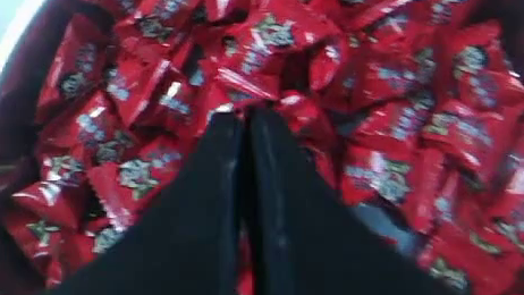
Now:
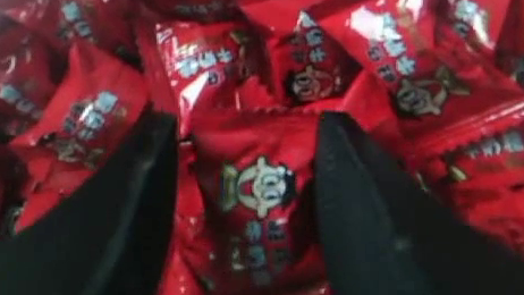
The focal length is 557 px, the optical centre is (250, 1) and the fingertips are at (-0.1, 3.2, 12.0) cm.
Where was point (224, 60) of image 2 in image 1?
out of view
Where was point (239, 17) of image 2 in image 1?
out of view
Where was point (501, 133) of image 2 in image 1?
[395, 13]
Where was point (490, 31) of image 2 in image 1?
out of view
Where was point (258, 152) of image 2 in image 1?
[266, 16]
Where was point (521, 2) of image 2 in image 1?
out of view
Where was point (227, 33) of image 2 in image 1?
out of view
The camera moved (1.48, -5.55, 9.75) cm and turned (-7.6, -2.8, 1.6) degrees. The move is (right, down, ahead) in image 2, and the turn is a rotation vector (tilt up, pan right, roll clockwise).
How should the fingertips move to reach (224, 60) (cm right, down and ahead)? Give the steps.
In image 1: out of view, so can't triangulate
Estimated depth ≈ 13.9 cm
Right of the camera = (x − centre x) × depth / focal length = (224 − 250) × 13.9 / 557 = -0.6 cm
Down from the camera = (y − centre y) × depth / focal length = (60 − 1) × 13.9 / 557 = 1.5 cm
From the fingertips = (right, down, depth) − fingertips = (-0.6, 1.5, 13.9) − (-0.1, 3.2, 12.0) = (-0.5, -1.7, 1.9) cm
Between the fingers? no
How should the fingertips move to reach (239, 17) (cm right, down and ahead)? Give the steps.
In image 1: out of view, so can't triangulate
Estimated depth ≈ 14.8 cm
Right of the camera = (x − centre x) × depth / focal length = (239 − 250) × 14.8 / 557 = -0.3 cm
Down from the camera = (y − centre y) × depth / focal length = (17 − 1) × 14.8 / 557 = 0.4 cm
From the fingertips = (right, down, depth) − fingertips = (-0.3, 0.4, 14.8) − (-0.1, 3.2, 12.0) = (-0.2, -2.8, 2.8) cm
Between the fingers? no
